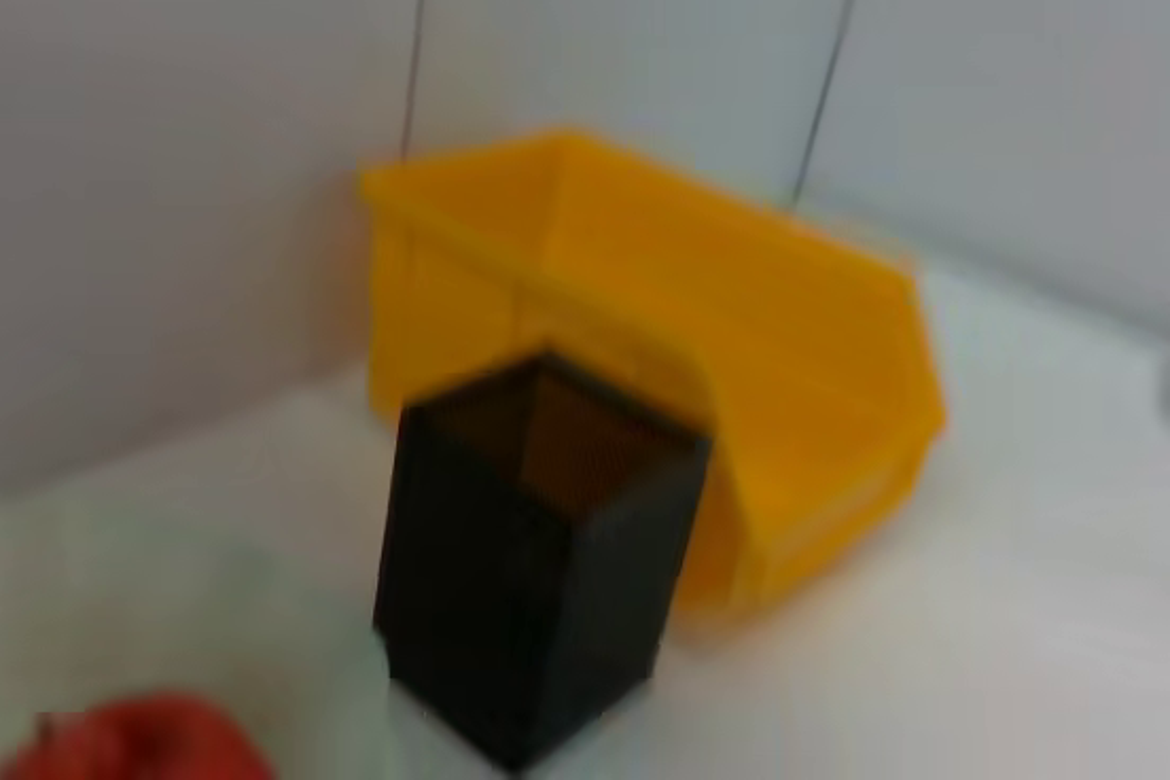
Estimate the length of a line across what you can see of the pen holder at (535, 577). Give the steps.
True span ≈ 9.6 cm
Edge pixels: (386, 524), (670, 602)
Span in the image = √((670 - 386)² + (602 - 524)²) = 295 px
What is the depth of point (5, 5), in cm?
42.9
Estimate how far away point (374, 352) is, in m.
0.584
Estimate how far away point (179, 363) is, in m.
0.548
